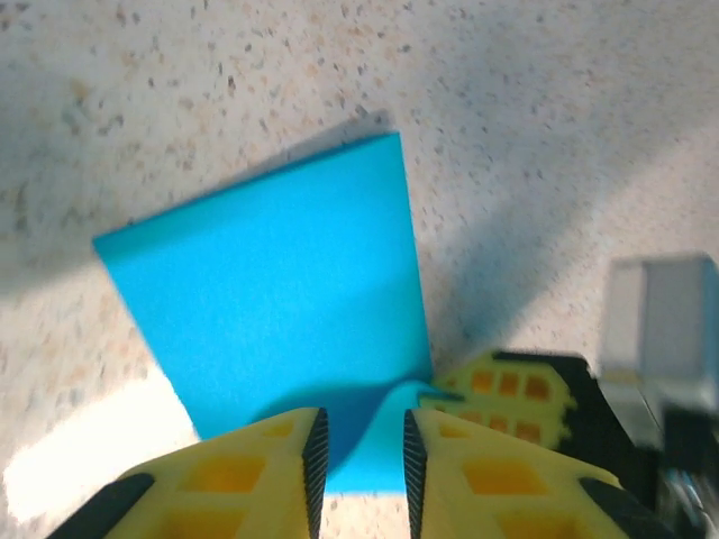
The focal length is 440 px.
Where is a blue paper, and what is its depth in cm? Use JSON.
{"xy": [271, 292], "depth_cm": 14.4}
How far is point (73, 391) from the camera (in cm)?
11.6
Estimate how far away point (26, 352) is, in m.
0.107
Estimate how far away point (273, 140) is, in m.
0.131
